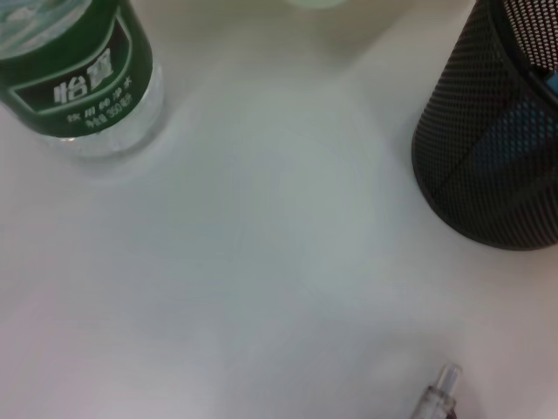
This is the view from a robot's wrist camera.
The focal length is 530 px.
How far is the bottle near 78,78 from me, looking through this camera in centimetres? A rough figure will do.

17

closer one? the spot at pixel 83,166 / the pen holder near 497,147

pen holder near 497,147

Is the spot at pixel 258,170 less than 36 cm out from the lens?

yep

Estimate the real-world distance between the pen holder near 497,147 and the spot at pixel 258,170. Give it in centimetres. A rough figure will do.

10

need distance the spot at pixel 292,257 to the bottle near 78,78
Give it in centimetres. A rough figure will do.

10

